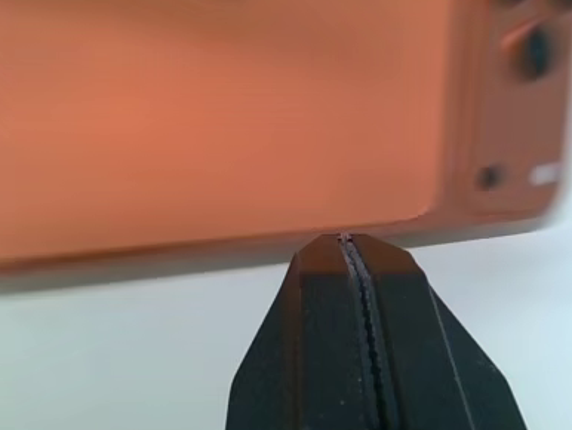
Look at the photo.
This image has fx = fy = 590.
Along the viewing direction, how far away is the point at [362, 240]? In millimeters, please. 89
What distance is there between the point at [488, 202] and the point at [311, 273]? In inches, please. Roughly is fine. 5
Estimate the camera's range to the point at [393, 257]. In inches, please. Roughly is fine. 3
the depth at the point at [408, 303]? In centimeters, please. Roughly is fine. 7
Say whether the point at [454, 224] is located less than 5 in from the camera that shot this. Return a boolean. false
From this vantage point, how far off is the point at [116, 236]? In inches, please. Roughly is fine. 6
